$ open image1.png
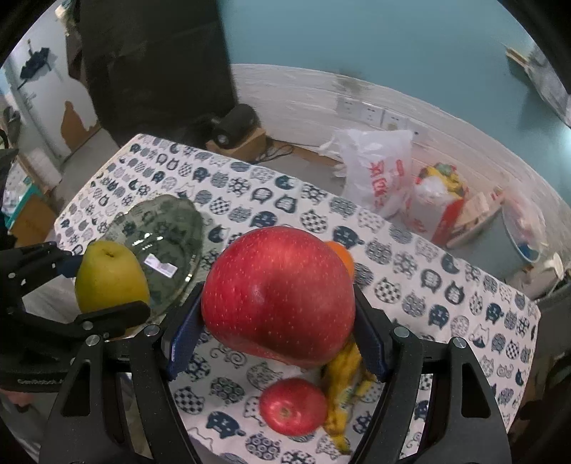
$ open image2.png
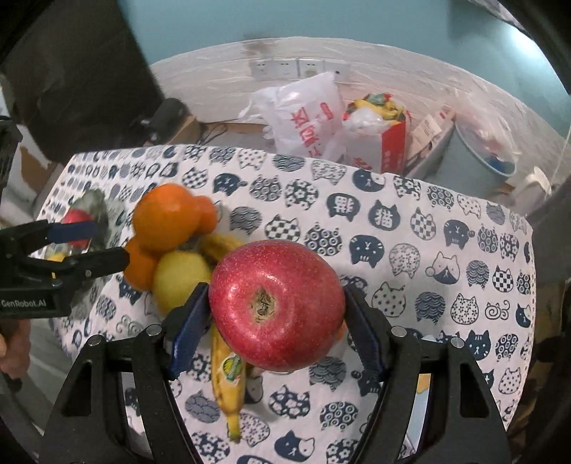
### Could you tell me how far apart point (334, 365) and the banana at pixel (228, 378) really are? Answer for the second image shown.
10.1 cm

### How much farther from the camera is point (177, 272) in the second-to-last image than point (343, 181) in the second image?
6.2 cm

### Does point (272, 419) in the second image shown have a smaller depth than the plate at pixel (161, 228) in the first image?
yep

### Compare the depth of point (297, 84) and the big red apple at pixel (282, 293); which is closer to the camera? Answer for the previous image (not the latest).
the big red apple at pixel (282, 293)

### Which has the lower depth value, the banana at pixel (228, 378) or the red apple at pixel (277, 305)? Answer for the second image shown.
the red apple

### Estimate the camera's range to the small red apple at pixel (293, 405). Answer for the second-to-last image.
15.8 cm

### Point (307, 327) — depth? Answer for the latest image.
7.8 cm

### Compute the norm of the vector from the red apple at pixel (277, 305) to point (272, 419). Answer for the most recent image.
17.0 cm

